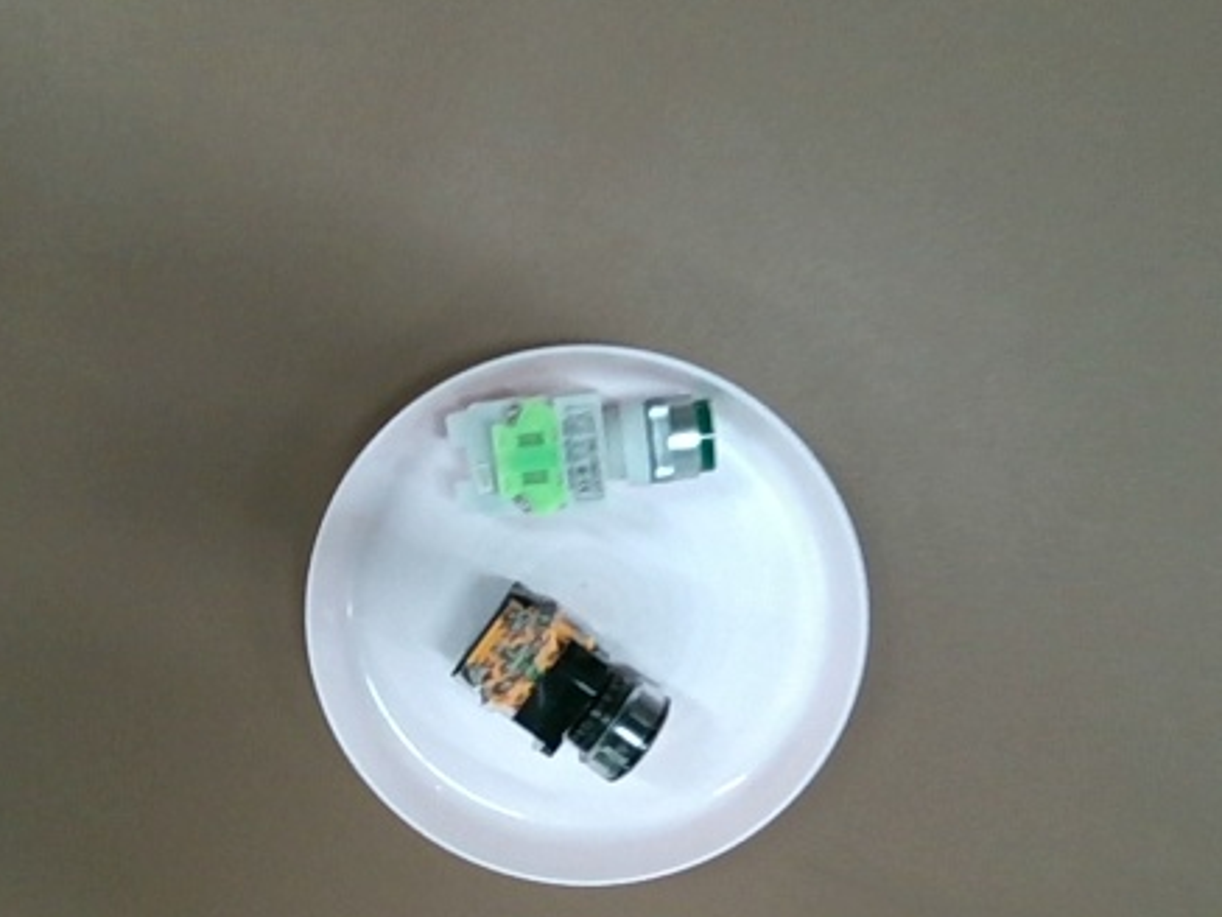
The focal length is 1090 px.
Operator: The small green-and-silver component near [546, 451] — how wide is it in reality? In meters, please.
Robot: 0.032 meters
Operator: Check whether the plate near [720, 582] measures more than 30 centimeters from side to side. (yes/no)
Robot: no
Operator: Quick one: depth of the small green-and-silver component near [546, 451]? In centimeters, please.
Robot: 33.4 centimeters
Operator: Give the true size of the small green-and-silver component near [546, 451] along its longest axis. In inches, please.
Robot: 3.0 inches
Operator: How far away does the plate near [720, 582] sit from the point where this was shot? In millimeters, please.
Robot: 364 millimeters
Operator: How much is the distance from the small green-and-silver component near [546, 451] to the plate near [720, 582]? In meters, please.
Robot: 0.078 meters
